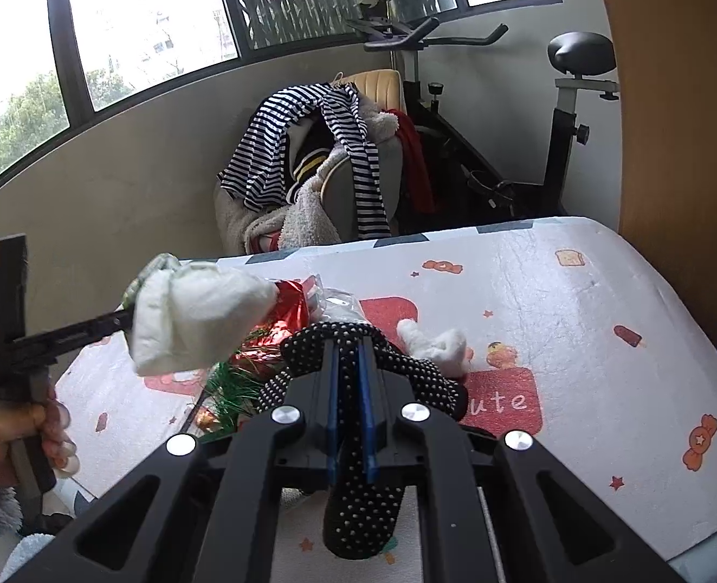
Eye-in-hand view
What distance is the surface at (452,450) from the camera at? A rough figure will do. Approximately 7 centimetres.
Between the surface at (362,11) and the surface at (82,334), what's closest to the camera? The surface at (82,334).
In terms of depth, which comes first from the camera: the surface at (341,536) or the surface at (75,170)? The surface at (341,536).
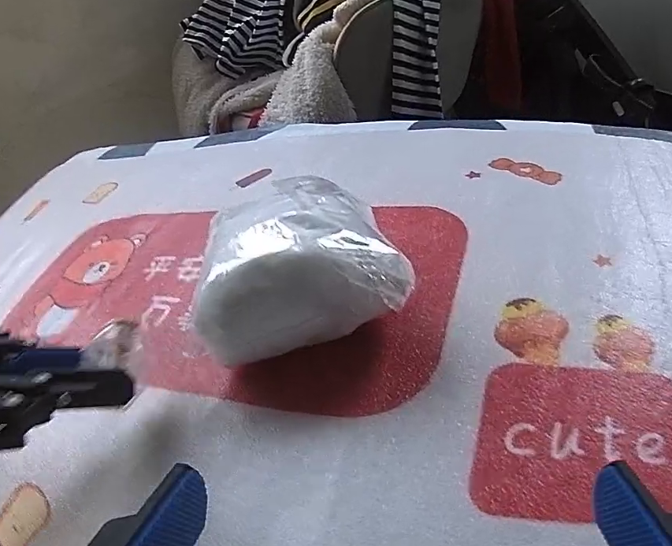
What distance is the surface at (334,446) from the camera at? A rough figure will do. Approximately 20 centimetres.
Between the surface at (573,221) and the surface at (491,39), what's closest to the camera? The surface at (573,221).
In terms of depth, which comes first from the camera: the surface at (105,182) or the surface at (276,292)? The surface at (276,292).
